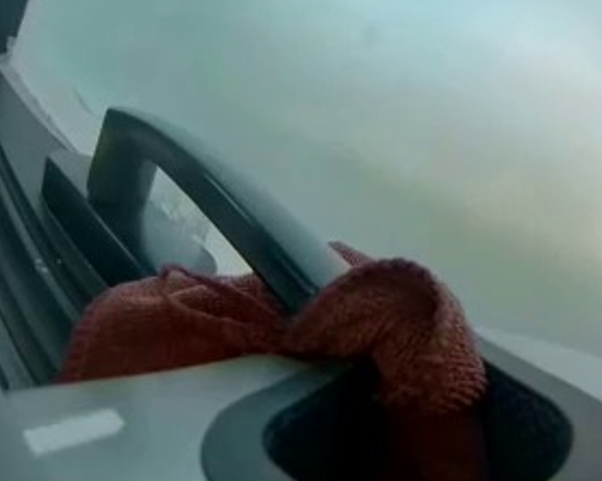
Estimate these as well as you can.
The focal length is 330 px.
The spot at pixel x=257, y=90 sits 12.9 cm from the camera.
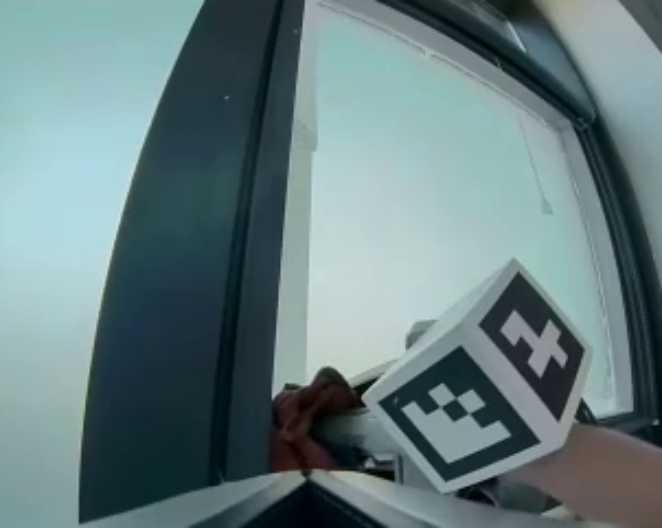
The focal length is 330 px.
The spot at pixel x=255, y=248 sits 25.5 cm from the camera.
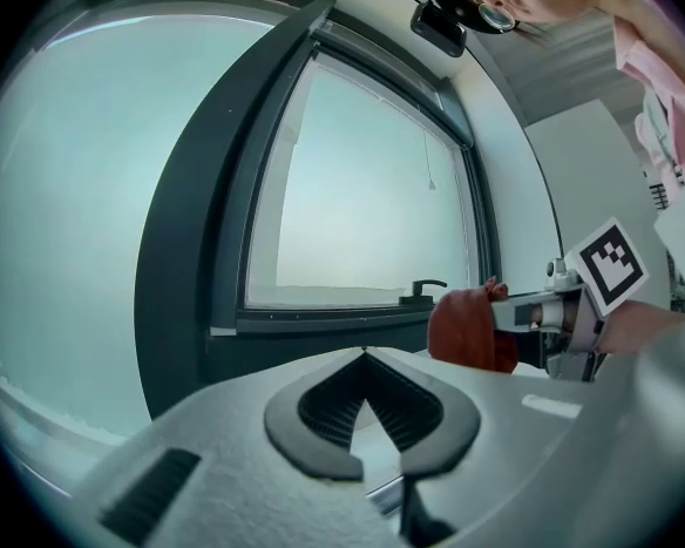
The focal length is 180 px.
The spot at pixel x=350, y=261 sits 38.4 cm from the camera.
